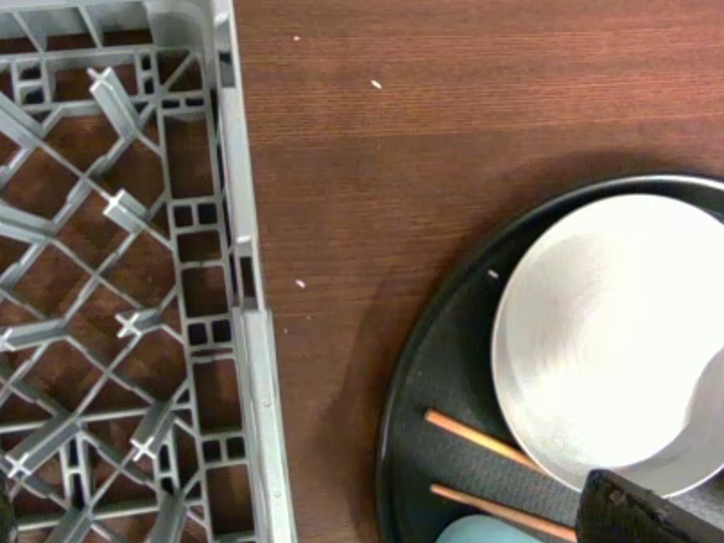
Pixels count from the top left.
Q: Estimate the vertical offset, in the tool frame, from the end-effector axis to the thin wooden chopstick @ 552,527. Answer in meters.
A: 0.217 meters down
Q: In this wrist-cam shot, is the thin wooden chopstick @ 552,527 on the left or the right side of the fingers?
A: Right
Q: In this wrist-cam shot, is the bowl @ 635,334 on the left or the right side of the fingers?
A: Right
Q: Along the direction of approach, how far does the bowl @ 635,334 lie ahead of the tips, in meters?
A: About 0.251 meters
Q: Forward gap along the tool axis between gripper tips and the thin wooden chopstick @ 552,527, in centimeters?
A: About 19.3 centimeters
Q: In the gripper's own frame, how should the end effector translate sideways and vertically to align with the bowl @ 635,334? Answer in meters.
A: 0.213 meters right, 0.110 meters down
